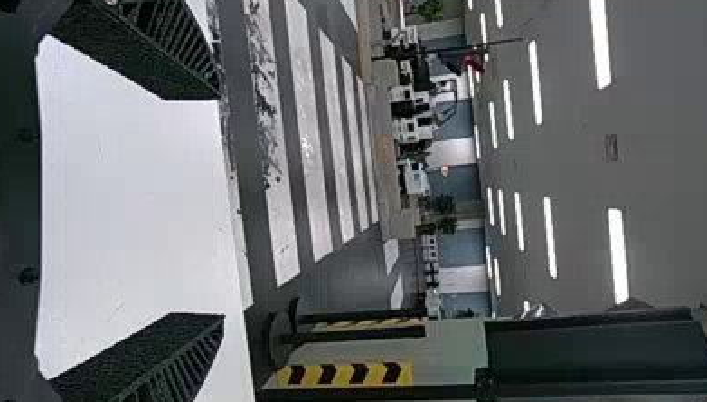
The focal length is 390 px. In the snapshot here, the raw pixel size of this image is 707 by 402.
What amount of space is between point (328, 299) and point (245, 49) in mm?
2066

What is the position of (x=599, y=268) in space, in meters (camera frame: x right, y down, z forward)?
(2.667, 0.737, 4.118)

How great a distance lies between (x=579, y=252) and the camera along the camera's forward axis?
183.53 inches

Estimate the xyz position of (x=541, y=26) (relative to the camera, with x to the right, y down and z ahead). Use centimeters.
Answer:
(262.7, -244.0, 536.8)

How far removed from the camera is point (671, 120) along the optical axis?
8.610 feet

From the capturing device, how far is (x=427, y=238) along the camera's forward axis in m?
11.011

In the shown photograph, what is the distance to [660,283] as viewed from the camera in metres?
2.936

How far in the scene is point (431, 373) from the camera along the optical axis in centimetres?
212.8

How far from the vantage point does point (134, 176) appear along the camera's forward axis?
16.12 inches

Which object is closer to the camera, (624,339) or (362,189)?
(624,339)

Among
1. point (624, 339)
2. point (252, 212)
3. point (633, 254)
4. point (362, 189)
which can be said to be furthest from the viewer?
point (362, 189)

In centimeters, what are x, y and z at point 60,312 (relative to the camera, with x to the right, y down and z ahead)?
(-23.2, 8.8, 31.8)

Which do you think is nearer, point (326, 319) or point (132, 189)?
point (132, 189)

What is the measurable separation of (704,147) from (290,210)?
268.3cm

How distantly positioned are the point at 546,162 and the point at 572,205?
110.0 centimetres

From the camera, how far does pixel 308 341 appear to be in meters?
2.265

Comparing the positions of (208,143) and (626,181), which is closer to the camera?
(208,143)

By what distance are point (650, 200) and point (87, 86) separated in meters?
3.690

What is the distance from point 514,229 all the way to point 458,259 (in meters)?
2.490

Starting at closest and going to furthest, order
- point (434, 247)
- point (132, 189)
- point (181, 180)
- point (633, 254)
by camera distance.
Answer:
point (132, 189) → point (181, 180) → point (633, 254) → point (434, 247)

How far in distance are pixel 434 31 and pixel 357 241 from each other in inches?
328.47

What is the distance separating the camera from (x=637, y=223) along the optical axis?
3.214 m

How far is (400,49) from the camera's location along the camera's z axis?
791.2 centimetres
